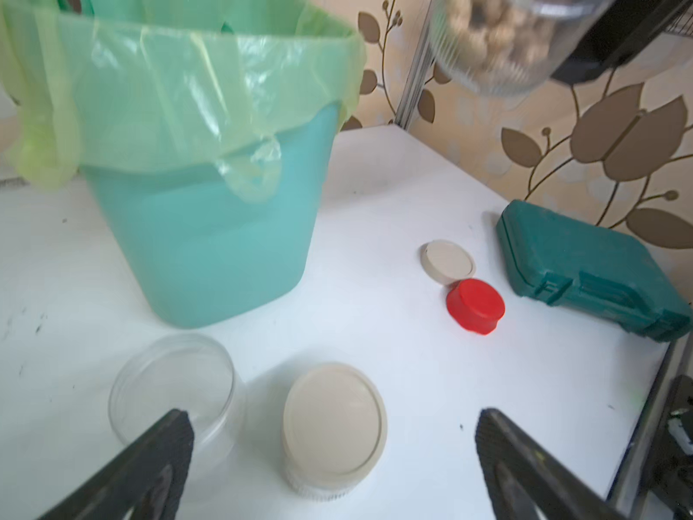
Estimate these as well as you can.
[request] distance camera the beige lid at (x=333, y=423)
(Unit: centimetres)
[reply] 21.3 cm.
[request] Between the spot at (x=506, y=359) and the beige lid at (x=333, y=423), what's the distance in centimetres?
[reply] 26.4 cm.
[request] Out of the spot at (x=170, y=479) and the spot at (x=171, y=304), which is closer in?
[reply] The spot at (x=170, y=479).
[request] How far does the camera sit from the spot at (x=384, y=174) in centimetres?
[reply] 62.2 cm.
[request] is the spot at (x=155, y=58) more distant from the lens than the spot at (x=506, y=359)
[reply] No.
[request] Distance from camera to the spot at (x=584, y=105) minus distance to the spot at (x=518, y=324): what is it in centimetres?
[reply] 15.4 cm.
